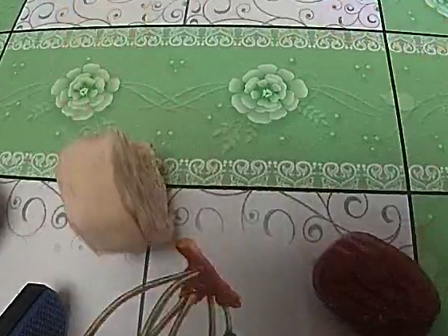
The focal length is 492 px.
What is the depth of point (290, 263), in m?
0.12
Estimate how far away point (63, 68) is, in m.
0.15
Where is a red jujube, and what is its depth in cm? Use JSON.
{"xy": [376, 289], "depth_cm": 9.6}
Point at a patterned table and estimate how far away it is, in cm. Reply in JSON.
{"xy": [432, 62], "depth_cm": 15.1}
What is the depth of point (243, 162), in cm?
13.1
